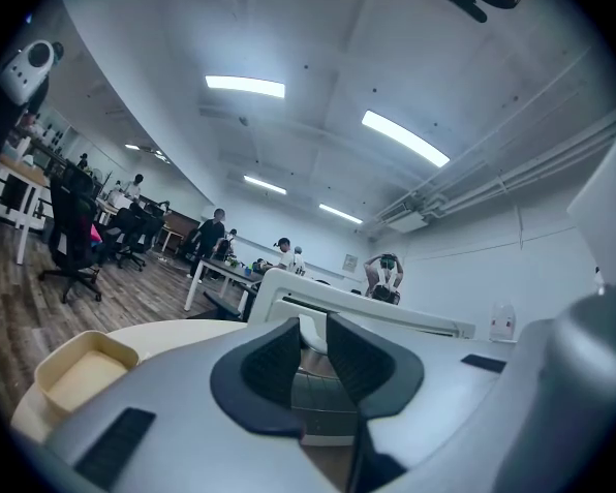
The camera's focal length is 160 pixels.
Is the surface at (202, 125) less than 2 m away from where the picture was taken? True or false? false
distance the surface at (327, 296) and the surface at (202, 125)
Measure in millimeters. 4280 mm or so.
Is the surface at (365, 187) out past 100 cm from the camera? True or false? true
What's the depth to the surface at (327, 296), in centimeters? Somewhere near 17.4 cm.
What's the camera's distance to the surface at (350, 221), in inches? 186.2 in or so.
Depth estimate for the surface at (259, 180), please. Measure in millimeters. Depth: 3608 mm.
